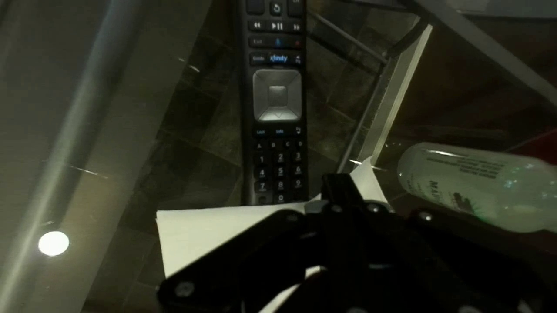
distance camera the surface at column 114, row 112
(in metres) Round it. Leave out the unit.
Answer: 0.21
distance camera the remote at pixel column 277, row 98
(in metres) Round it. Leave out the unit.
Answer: 0.21
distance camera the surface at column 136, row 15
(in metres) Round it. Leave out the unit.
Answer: 0.20
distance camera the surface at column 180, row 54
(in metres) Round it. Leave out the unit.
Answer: 0.21
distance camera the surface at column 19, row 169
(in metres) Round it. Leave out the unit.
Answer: 0.20
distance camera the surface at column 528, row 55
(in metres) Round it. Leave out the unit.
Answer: 0.33
